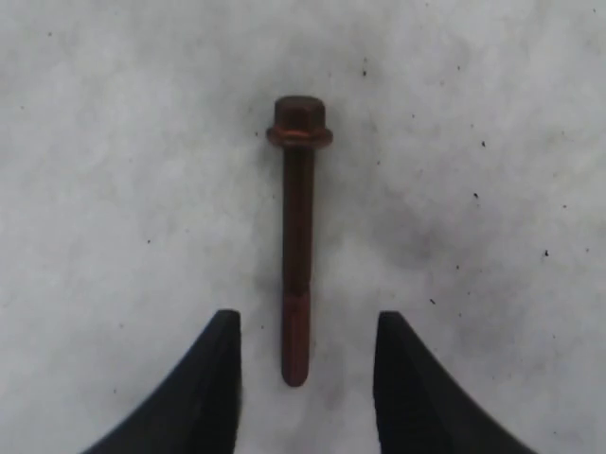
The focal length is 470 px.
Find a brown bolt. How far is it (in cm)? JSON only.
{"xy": [299, 131], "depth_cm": 12.6}
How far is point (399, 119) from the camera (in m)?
0.144
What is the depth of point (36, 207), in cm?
13.5
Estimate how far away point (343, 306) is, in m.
0.156
